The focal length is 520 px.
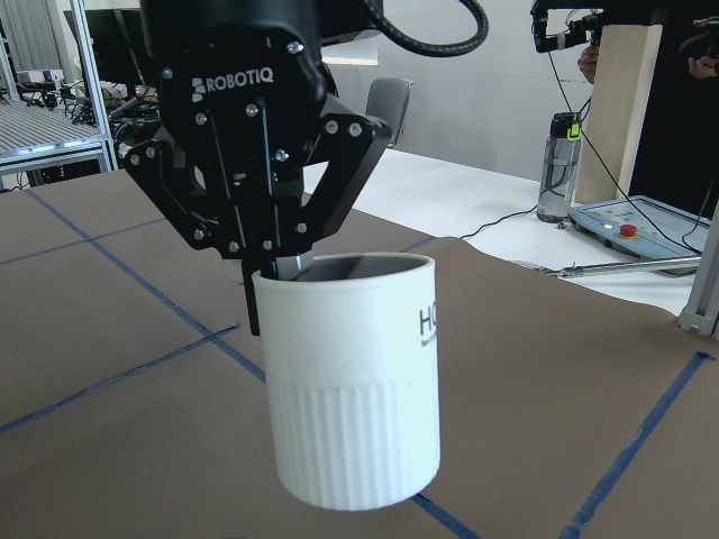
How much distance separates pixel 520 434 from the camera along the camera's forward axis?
0.449 meters

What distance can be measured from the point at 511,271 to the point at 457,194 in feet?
2.162

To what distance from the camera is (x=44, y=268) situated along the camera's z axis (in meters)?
0.770

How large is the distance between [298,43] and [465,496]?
333 millimetres

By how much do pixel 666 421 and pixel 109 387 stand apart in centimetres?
52.3

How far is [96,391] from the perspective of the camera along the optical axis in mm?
514

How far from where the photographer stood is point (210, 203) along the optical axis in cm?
26.1

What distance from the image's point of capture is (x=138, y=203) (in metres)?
1.028

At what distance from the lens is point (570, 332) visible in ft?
1.921

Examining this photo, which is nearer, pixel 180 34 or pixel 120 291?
pixel 180 34

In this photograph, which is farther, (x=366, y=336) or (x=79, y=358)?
(x=79, y=358)

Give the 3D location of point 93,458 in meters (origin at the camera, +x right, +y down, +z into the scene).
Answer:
(-0.222, 0.159, 0.431)

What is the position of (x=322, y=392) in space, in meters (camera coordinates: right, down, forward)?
(-0.017, 0.057, 0.235)

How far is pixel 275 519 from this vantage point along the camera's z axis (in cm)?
37.5

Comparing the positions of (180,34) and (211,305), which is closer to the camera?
(180,34)

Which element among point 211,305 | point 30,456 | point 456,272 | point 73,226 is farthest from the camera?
point 73,226

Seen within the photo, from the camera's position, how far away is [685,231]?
39.75 inches

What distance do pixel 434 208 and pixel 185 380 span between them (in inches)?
33.97

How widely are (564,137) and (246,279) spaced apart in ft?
3.205

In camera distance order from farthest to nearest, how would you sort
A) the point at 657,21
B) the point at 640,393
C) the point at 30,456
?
the point at 657,21, the point at 640,393, the point at 30,456

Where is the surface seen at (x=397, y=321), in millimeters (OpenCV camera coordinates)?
(16, 24, 234)

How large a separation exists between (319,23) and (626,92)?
1.078 meters

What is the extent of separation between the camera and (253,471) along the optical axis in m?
0.416
